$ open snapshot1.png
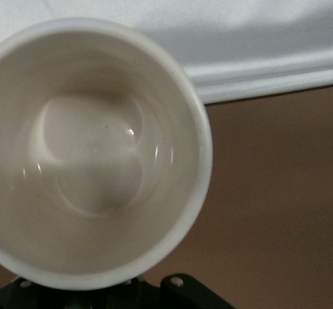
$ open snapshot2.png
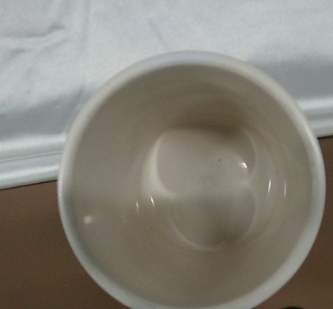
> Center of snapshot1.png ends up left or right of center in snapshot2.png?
right
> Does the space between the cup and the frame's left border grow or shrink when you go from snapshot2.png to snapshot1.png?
shrink
